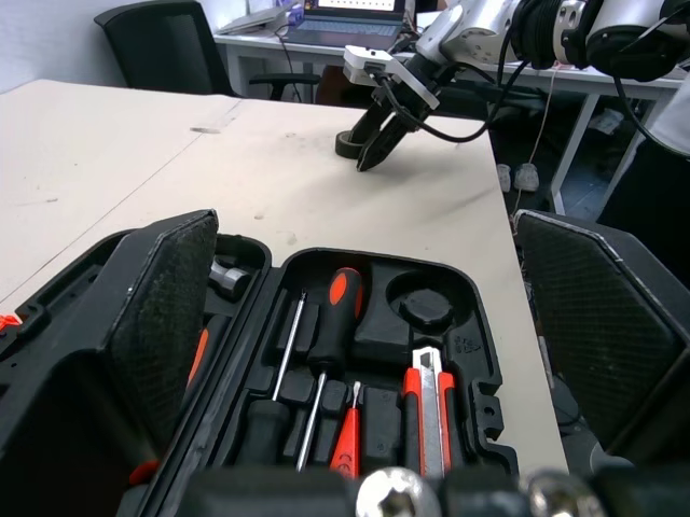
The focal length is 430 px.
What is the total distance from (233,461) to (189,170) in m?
0.378

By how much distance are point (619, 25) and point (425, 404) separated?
1.035 ft

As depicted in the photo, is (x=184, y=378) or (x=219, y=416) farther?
(x=219, y=416)

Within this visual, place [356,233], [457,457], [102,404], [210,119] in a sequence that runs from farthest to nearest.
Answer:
1. [210,119]
2. [356,233]
3. [457,457]
4. [102,404]

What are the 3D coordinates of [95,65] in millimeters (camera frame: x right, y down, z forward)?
(-507, -388, 849)

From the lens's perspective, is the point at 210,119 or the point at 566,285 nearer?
the point at 566,285

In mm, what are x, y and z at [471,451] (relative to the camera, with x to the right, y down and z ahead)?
(62, 96, 206)

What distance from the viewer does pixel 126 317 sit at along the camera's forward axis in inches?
2.29

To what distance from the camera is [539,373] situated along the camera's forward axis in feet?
0.903

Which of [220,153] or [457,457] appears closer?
[457,457]

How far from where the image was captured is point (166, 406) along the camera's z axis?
2.75 inches

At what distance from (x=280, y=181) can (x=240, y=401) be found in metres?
0.300

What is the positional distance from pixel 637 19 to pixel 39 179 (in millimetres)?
589

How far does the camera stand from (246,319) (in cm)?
25.9

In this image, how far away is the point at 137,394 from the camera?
6.1cm

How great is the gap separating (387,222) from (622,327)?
1.142 feet

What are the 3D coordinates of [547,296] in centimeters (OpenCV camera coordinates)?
(4.1, 0.8, 8.5)

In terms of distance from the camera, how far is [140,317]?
61 millimetres

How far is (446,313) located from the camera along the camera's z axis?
283 millimetres

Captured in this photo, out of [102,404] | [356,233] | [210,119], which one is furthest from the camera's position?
[210,119]

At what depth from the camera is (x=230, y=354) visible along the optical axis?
0.239 metres

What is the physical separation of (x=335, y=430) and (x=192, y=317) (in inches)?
6.17

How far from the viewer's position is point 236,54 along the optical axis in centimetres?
116.2
